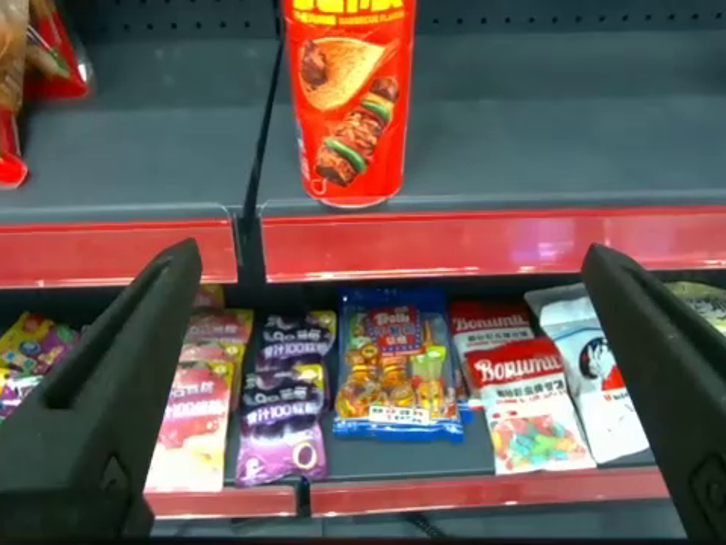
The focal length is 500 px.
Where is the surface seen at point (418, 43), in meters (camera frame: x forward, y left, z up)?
(0.503, -0.055, 0.230)

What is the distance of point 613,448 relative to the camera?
0.61m

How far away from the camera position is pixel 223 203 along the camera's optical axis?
31.1 cm

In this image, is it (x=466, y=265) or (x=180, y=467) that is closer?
(x=466, y=265)

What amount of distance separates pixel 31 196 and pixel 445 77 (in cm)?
33.6

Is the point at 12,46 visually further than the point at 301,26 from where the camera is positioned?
Yes

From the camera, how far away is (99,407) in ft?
0.25

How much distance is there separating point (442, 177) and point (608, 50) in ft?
0.97

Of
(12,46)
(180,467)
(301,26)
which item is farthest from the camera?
(180,467)

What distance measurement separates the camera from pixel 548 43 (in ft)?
1.65

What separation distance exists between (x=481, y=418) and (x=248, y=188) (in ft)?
1.50

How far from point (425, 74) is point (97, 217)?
11.66 inches

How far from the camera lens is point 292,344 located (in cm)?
70.8

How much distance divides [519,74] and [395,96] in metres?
0.24

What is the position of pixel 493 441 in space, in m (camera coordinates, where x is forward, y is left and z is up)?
(0.618, -0.163, -0.211)

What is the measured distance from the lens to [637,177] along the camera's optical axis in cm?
32.4

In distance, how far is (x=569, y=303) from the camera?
703mm

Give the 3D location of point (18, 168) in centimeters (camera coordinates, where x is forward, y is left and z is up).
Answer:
(32.8, 23.0, 6.9)

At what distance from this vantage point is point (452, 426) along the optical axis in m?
0.61

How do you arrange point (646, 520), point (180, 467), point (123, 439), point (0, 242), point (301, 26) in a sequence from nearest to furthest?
1. point (123, 439)
2. point (301, 26)
3. point (0, 242)
4. point (180, 467)
5. point (646, 520)

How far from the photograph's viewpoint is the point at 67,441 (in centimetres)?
6.9

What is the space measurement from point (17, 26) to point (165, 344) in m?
0.39

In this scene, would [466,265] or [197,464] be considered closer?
[466,265]
